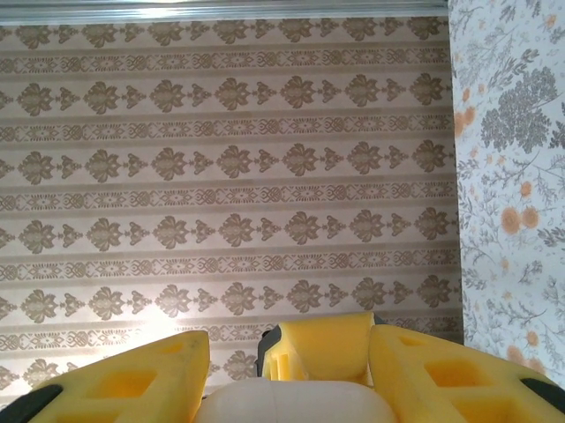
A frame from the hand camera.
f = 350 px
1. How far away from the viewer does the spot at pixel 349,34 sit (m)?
It's about 0.722 m away.
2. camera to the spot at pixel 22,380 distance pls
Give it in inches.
It's roughly 27.7 in from the lens.
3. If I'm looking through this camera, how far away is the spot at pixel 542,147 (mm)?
The camera is 431 mm from the spot at pixel 542,147.
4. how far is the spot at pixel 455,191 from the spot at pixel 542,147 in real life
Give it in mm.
Just about 293 mm.
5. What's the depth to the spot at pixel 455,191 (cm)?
The depth is 72.0 cm.
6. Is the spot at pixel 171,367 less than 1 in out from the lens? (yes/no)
No
